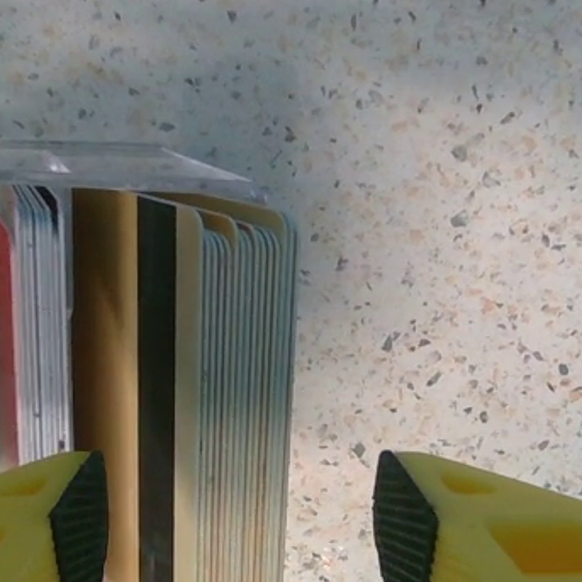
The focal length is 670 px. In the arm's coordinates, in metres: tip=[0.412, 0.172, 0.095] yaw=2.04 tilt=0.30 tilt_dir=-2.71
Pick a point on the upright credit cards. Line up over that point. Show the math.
Upright credit cards: at (195, 333)
Going straight down, the gripper lands at: (240, 458)
Offset right in the image ≈ -0.006 m
Offset up in the image ≈ 0.020 m
Image right, in the arm's axes = (cos(yaw), sin(yaw)) = (cos(2.04), sin(2.04)) = (-0.452, 0.892)
Image up, in the arm's axes = (-sin(yaw), cos(yaw)) = (-0.892, -0.452)
Move = offset right * image right + offset up * image up = -0.006 * (-0.452, 0.892) + 0.020 * (-0.892, -0.452) = (-0.015, -0.014) m
Goal = tip + move = (0.412, 0.172) + (-0.015, -0.014) = (0.397, 0.158) m
Length of the move = sqrt((-0.015)^2 + (-0.014)^2) = 0.021 m
Lined up before the move (within 0.02 m)? 0.021 >= 0.02, so no
